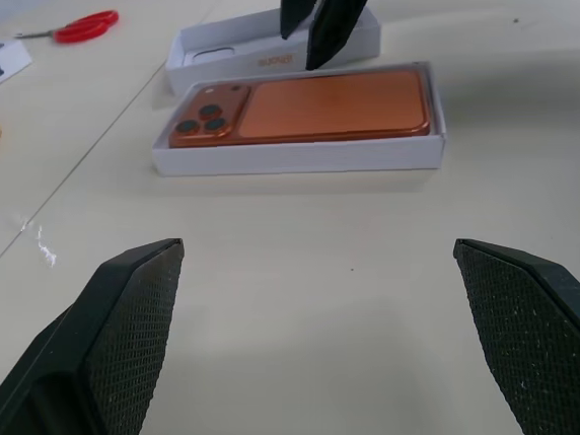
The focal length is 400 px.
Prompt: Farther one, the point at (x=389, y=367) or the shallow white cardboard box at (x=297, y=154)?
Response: the shallow white cardboard box at (x=297, y=154)

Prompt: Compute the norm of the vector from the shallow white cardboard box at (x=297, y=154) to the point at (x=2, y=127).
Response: 30.8 cm

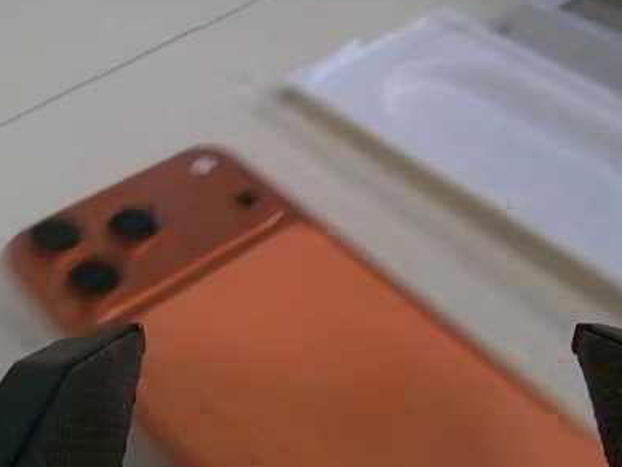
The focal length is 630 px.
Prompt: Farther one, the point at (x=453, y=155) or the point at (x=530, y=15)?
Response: the point at (x=530, y=15)

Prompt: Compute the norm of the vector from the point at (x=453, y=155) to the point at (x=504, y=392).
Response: 10.6 cm

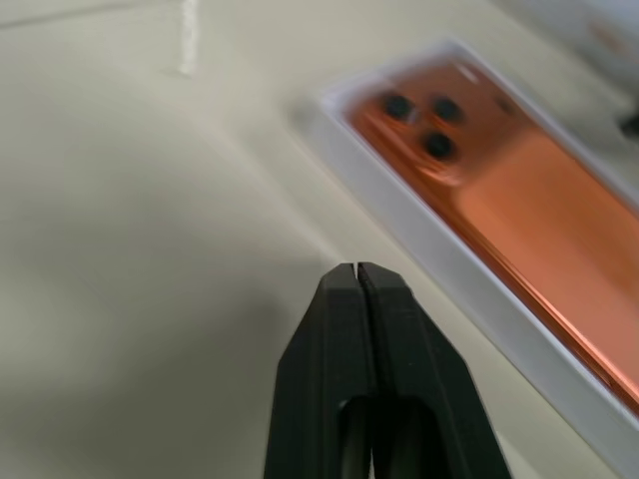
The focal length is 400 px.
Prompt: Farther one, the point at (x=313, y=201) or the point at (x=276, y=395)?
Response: the point at (x=313, y=201)

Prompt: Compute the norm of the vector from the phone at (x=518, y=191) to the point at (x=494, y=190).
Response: 1.0 cm

